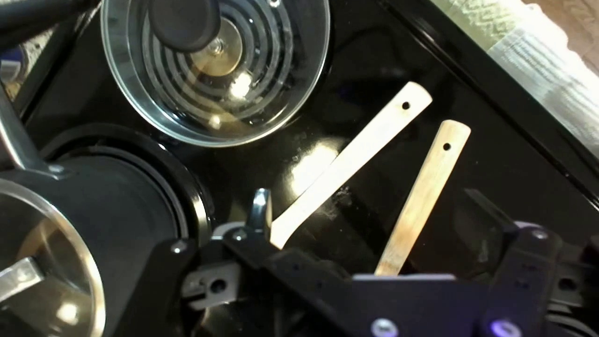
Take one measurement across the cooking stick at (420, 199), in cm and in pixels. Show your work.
Physical span ~ 2.4 cm
Opposite edges: (409, 194), (433, 206)
Span in the image = sqrt((433 - 409)**2 + (206 - 194)**2) = 27 px
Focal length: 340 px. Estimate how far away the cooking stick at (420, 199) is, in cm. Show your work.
Distance from the camera = focal length * physical span / span in the image = 340 * 2.4 / 27 = 30.2 cm
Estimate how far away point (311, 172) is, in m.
0.338
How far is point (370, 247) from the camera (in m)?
0.345
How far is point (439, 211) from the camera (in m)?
0.325
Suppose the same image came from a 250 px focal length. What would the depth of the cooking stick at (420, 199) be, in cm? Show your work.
Distance from the camera = focal length * physical span / span in the image = 250 * 2.4 / 27 = 22.2 cm
